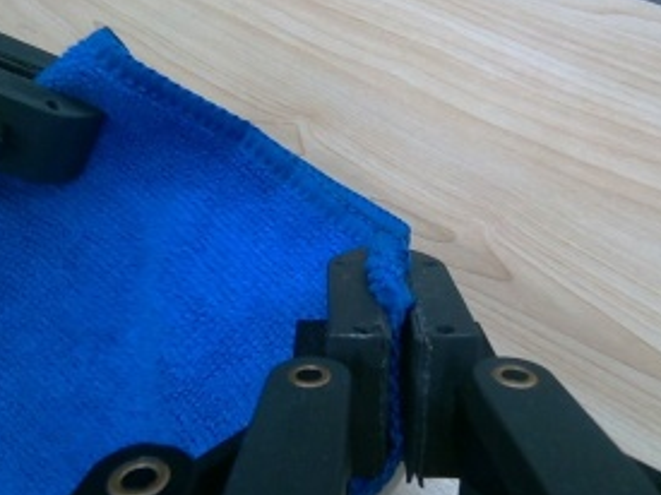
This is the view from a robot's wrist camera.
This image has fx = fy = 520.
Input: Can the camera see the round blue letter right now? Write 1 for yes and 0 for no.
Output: 0
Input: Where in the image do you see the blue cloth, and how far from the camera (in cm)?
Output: column 118, row 320, 11 centimetres
